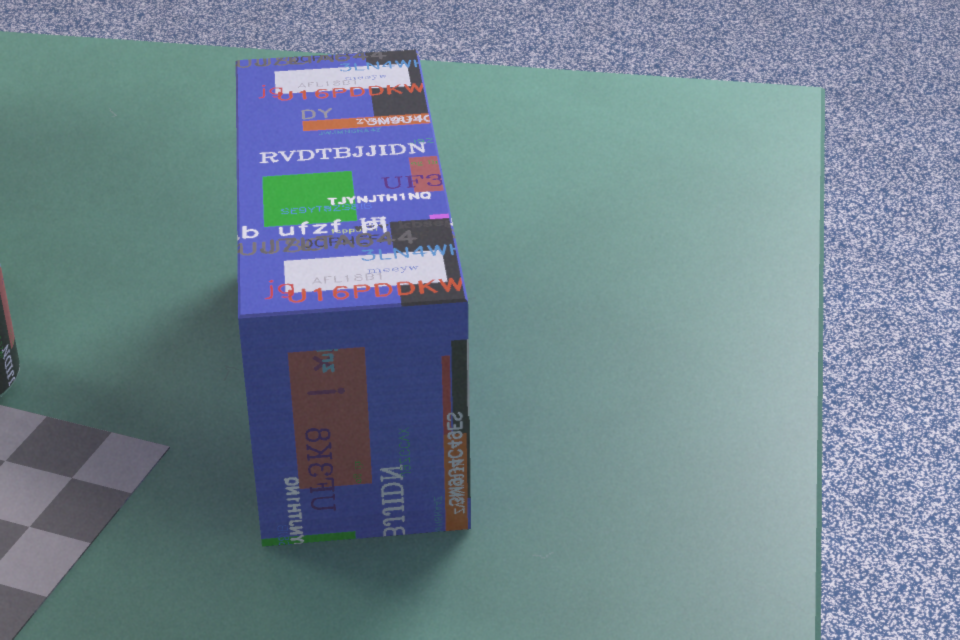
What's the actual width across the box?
~68 mm.
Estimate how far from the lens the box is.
~522 mm.
